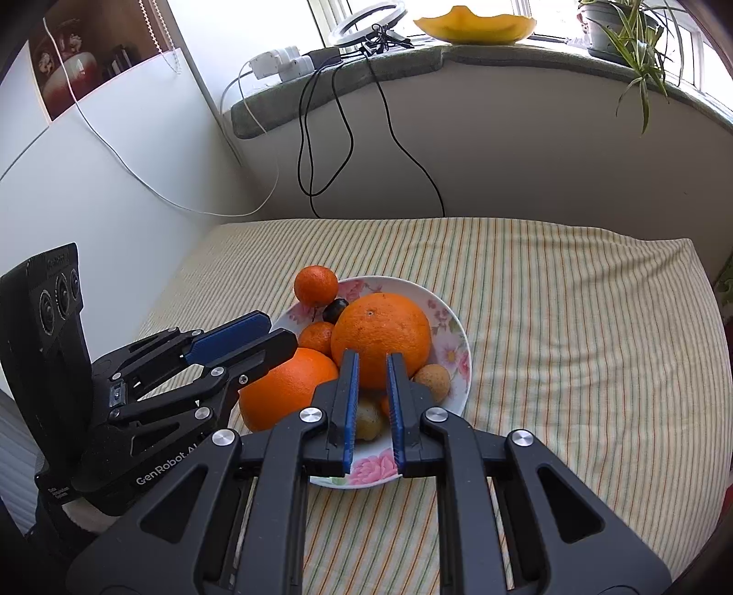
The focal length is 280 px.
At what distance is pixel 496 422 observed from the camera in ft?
0.570

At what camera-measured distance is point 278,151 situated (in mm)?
478

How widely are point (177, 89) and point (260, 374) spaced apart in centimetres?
58.4

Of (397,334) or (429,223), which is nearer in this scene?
(397,334)

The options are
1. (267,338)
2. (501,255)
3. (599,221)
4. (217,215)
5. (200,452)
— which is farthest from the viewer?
(217,215)

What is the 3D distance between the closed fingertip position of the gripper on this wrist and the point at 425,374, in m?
0.061

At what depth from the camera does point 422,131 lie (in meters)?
0.375

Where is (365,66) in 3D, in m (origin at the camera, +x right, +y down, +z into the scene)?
(-0.005, -0.327, 0.318)

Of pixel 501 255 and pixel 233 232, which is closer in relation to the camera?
pixel 501 255

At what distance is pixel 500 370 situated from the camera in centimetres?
19.8

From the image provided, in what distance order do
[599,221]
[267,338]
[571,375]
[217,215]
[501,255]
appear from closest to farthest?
[267,338] < [571,375] < [501,255] < [599,221] < [217,215]

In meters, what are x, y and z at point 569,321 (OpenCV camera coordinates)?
(0.178, 0.029, 0.203)

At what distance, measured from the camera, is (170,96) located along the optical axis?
0.342 m

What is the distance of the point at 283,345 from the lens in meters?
0.145

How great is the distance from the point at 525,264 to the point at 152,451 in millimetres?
313

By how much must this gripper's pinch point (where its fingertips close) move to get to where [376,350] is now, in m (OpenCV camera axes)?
(0.004, 0.002, 0.046)

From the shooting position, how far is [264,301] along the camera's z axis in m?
0.322

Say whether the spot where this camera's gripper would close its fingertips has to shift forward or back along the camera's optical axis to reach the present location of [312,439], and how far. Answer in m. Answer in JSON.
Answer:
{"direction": "back", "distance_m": 0.058}

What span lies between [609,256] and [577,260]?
0.043 m

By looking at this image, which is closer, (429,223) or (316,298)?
(316,298)

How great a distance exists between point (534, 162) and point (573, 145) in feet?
0.241

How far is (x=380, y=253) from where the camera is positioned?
319mm

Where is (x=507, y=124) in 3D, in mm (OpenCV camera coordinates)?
(199, -235, 317)

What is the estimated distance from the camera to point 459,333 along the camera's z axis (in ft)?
0.647

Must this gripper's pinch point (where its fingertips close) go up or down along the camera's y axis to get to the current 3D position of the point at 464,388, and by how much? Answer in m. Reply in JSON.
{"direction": "down", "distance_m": 0.028}

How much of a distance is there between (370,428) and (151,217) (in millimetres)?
493

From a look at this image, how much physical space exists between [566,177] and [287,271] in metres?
0.441
